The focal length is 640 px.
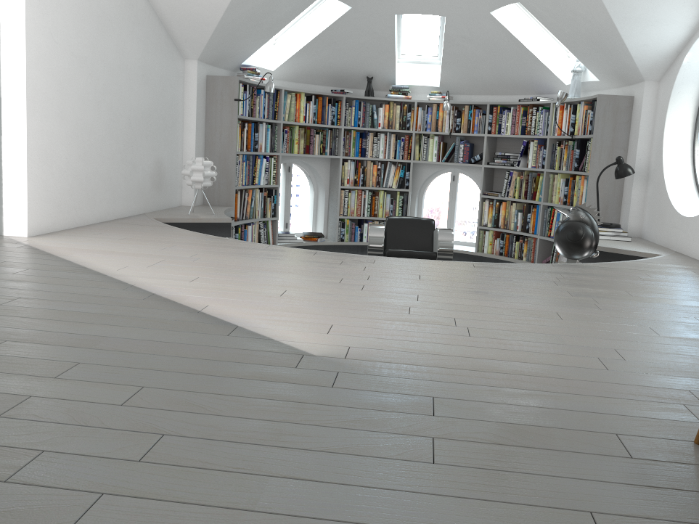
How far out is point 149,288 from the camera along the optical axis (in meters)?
2.92

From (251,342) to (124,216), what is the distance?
3.62m

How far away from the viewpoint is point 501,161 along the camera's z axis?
7874 millimetres

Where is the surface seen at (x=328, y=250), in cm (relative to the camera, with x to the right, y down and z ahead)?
(-27, -15, 835)

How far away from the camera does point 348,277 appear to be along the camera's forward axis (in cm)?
342

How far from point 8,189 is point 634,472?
395cm

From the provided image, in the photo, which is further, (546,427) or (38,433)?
(546,427)

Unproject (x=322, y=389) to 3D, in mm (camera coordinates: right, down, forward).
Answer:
(-75, 357, 1822)

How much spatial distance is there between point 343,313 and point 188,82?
459cm

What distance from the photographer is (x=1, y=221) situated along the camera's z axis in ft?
13.5

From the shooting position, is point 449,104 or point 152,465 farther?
point 449,104

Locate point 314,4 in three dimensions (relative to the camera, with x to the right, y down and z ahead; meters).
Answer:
(-0.39, -2.91, 7.18)

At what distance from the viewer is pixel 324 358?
6.86 ft

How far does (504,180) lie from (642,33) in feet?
10.0

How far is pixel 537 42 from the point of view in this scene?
23.2 ft

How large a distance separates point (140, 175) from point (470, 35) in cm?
407

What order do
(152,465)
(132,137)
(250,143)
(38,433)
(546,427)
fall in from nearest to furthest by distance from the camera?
(152,465)
(38,433)
(546,427)
(132,137)
(250,143)

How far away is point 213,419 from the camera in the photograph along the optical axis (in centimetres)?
159

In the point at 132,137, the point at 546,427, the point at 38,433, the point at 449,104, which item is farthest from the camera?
the point at 449,104

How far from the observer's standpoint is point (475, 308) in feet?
9.51

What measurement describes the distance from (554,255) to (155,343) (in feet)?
19.2

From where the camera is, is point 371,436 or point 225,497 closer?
point 225,497

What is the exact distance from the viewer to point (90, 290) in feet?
9.23
